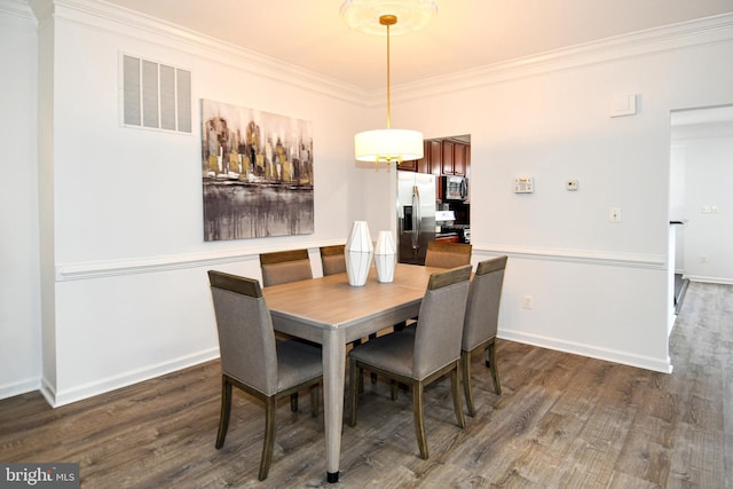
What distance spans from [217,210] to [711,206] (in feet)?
23.7

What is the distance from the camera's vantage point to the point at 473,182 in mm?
4160

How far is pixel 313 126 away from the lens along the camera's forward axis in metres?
4.24

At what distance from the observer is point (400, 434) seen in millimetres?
2387

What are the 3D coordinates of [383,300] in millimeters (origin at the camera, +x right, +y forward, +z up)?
(91, 2344, -306)

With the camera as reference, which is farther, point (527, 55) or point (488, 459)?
point (527, 55)

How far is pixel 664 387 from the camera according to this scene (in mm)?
2949

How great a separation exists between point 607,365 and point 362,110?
344 centimetres

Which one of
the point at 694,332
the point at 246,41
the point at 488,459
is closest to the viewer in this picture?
the point at 488,459

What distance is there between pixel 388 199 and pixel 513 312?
179 centimetres

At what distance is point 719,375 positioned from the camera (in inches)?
123

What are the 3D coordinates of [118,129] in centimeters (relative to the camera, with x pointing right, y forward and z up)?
(-166, 288, 77)

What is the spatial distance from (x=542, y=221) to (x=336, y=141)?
219 cm

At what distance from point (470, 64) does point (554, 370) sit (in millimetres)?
2684

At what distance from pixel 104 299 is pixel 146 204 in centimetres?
70

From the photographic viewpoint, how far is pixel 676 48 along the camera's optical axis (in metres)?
3.10

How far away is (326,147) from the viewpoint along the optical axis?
4.42 meters

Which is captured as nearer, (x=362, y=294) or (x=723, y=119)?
(x=362, y=294)

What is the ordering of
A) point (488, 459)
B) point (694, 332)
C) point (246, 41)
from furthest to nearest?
point (694, 332) → point (246, 41) → point (488, 459)

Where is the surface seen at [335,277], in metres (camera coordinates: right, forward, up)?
(-0.23, 3.11, -0.24)

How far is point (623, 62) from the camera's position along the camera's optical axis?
10.9 feet

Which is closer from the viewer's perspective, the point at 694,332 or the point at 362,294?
the point at 362,294

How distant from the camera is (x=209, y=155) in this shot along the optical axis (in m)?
3.37
